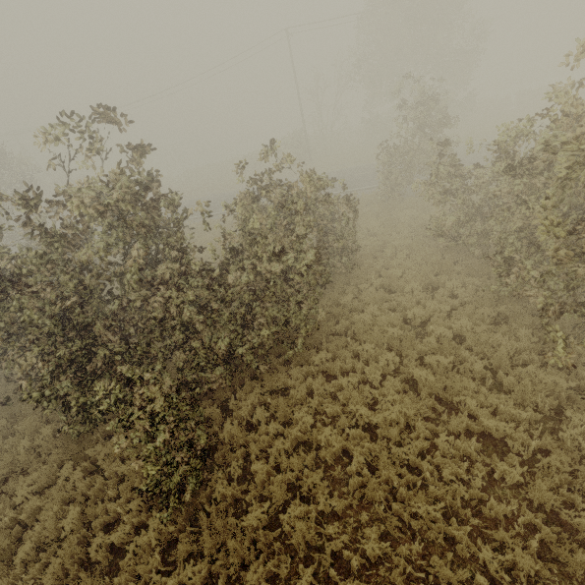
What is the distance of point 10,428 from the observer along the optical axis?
33.3ft

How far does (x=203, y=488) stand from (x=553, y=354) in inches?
351

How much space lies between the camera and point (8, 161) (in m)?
24.9

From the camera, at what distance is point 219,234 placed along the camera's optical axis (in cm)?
2152

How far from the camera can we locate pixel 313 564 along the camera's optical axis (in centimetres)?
561

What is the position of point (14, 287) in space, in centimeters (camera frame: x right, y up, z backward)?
(-588, 11, -655)

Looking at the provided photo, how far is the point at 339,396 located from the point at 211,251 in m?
5.30

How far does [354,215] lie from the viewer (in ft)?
40.7

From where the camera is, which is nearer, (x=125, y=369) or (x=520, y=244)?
(x=125, y=369)

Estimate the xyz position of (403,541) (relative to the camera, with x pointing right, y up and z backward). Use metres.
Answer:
(1.98, -4.43, -5.60)

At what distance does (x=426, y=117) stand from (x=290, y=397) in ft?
58.5

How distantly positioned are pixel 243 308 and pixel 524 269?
7.48 metres

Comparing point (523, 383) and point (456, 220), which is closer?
point (523, 383)

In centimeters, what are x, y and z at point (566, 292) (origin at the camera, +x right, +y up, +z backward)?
(646, 1, -753)

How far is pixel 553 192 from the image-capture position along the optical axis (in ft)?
18.1

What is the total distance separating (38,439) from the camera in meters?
9.42

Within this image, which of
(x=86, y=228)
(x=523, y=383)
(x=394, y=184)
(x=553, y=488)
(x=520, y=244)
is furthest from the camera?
(x=394, y=184)

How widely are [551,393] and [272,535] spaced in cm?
670

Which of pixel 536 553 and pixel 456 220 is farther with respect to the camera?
pixel 456 220

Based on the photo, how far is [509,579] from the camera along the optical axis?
455 centimetres

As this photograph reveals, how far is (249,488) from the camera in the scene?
22.9 ft

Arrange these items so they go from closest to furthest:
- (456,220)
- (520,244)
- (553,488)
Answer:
(553,488) → (520,244) → (456,220)

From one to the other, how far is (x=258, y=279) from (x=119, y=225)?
3.77 metres
